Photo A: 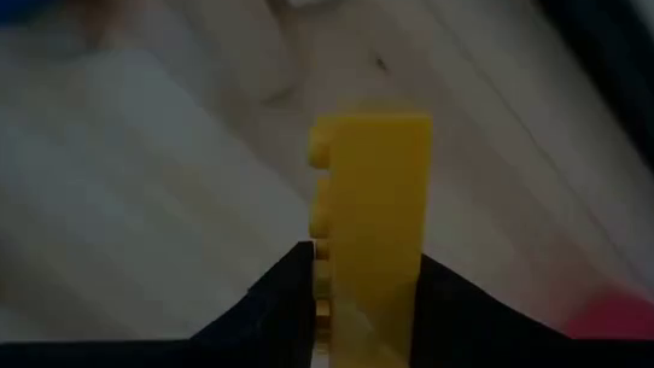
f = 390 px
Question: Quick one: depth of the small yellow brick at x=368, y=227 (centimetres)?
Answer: The small yellow brick at x=368, y=227 sits about 8.4 cm away.

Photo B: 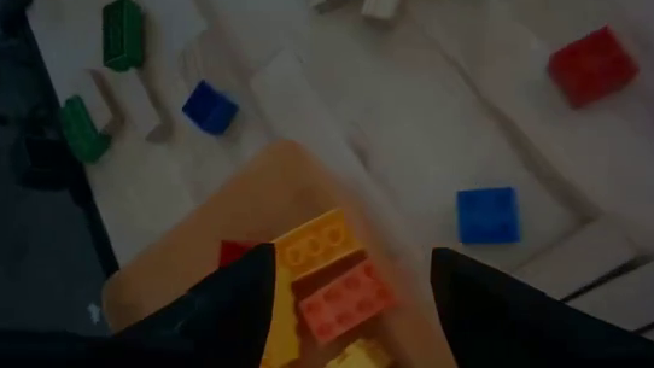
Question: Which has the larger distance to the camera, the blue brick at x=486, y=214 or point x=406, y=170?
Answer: I'd go with point x=406, y=170.

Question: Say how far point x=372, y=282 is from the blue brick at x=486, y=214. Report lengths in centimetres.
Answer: Roughly 8.0 cm in a straight line.

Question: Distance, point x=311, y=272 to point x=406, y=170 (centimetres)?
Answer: Close to 9.4 cm.

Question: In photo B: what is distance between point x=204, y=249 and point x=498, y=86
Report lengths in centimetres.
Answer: The distance is about 23.7 cm.

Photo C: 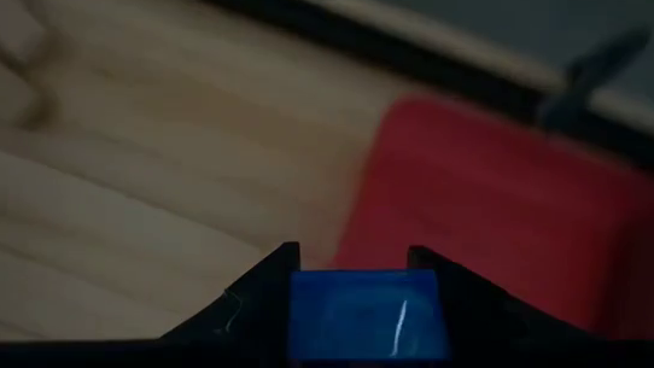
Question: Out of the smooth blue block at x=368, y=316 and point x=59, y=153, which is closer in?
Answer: The smooth blue block at x=368, y=316 is closer to the camera.

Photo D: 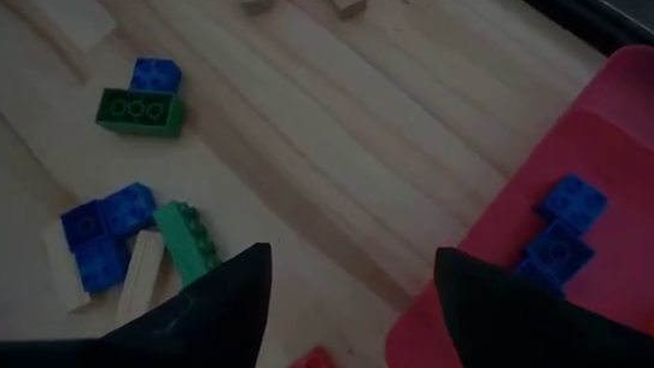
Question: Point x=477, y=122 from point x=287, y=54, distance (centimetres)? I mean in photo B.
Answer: About 16.0 cm, straight-line.

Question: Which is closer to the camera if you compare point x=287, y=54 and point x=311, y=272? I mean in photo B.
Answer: Point x=311, y=272 is closest.

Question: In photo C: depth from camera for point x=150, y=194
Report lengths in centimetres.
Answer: Estimated at 24.1 cm.

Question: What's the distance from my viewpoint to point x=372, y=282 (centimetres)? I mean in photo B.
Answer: Estimated at 24.5 cm.

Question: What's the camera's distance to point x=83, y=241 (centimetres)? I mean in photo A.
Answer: Its depth is about 18.3 cm.

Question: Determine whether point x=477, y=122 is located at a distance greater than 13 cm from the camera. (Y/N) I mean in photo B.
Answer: Y

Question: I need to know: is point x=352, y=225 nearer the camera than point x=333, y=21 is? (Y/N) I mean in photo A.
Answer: Y

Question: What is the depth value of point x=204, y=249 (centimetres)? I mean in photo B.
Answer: The depth is 29.5 cm.

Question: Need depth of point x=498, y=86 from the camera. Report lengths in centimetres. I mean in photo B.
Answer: It's about 25.7 cm away.

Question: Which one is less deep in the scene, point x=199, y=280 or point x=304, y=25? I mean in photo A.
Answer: I'd say point x=304, y=25.

